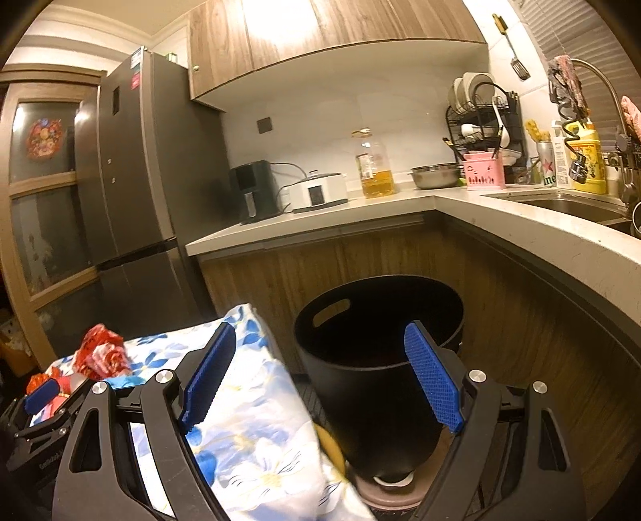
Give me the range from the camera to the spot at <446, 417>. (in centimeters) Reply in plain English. Its depth is about 6.3 cm.
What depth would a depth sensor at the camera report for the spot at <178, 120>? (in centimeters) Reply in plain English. Depth: 89.8 cm.
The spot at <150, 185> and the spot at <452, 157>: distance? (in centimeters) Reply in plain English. It's about 151.0 cm.
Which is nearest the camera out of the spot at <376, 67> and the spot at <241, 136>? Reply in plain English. The spot at <376, 67> is in front.
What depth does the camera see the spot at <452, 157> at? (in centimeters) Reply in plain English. 118.3 cm.
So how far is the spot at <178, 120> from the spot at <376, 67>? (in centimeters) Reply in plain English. I get 108.0 cm.
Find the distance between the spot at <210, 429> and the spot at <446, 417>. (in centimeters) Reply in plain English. Close to 28.6 cm.
